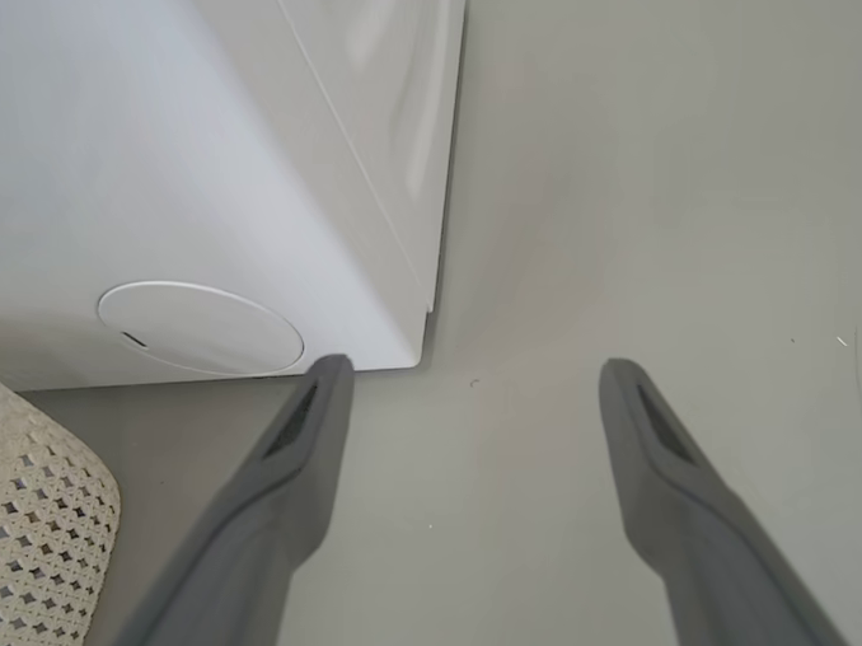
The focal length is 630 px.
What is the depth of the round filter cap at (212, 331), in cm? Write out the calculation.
Actual size ≈ 10.6 cm
Opposite edges: (100, 302), (301, 355)
Apparent size = √((301 - 100)² + (355 - 302)²) = 208 px
Distance from the camera = focal length × actual size / apparent size = 630 × 10.6 / 208 = 32.1 cm
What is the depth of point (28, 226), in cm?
26.9
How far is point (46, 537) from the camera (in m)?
0.318
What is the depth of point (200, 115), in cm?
21.1
